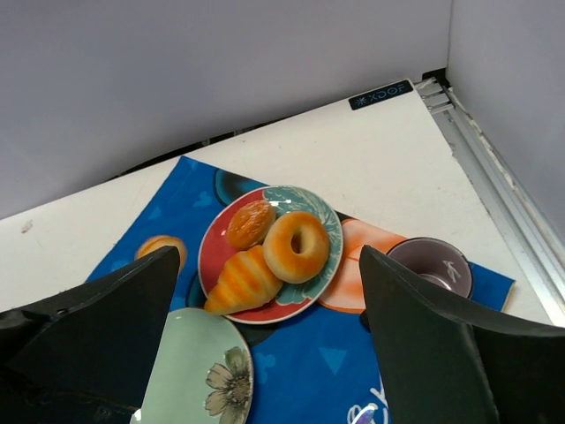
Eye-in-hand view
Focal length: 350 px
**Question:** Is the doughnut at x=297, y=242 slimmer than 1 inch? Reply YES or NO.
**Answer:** NO

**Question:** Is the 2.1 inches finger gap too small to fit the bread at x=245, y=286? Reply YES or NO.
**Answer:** YES

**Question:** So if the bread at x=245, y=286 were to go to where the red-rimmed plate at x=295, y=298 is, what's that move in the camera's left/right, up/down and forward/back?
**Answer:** 2.4 inches right; 0.7 inches down; 0.7 inches forward

